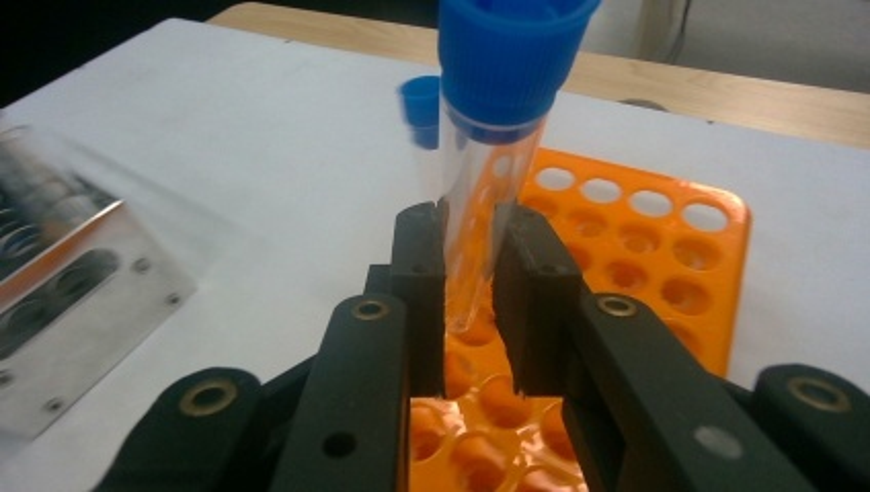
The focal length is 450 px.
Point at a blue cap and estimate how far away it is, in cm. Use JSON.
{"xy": [509, 39], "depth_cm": 4.9}
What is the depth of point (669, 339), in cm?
6.6
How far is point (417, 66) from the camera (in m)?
0.40
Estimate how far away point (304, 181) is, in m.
0.32
